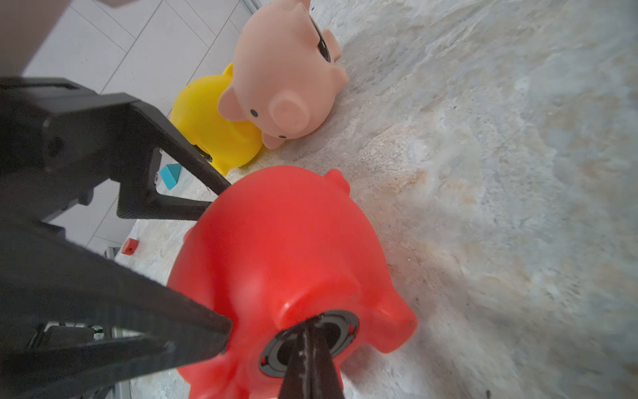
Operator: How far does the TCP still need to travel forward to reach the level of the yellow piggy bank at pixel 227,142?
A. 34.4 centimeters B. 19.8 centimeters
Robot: B
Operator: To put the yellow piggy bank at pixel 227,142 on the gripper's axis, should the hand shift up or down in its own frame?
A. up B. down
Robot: A
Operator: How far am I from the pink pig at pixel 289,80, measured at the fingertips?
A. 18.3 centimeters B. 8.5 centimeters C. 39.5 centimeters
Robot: A
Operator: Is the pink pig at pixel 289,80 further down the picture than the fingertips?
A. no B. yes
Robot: A
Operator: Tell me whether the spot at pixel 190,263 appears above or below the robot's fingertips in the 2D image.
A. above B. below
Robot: A
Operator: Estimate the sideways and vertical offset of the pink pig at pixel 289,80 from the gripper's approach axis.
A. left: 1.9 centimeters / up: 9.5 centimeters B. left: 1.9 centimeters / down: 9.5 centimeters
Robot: A
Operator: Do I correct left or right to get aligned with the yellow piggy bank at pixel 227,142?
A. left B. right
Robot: A
